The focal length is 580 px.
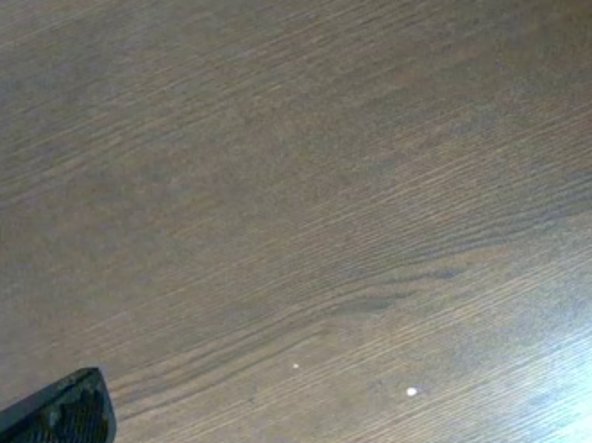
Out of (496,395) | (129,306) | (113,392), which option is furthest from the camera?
(129,306)

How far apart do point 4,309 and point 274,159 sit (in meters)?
0.209

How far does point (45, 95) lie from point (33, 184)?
6.3 centimetres

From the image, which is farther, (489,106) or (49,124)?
(49,124)

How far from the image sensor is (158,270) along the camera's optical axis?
0.418 m

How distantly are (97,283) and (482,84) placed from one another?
29.8 centimetres

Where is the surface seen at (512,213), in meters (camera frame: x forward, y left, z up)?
(0.383, -0.149, 0.005)

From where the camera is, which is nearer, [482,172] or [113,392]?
[113,392]

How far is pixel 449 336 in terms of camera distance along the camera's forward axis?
387mm

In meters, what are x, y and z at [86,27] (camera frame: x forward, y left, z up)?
(0.431, 0.146, 0.138)

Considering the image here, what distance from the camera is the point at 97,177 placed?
42.6 centimetres

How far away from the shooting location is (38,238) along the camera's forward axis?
0.431 m

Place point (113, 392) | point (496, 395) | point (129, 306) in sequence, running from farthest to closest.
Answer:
point (129, 306) → point (496, 395) → point (113, 392)

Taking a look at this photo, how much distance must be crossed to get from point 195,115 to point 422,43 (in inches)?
6.57

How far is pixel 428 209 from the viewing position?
1.285 feet

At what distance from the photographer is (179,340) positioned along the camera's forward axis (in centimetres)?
41.4

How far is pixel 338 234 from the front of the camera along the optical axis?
400 millimetres

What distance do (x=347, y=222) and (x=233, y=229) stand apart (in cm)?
7.8

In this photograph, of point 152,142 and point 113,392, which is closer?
point 113,392

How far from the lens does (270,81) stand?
1.346 ft

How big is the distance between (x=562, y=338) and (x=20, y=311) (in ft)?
1.210

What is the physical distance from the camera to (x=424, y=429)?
388 mm

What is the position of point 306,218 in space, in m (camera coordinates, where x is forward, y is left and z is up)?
(0.404, -0.009, 0.002)
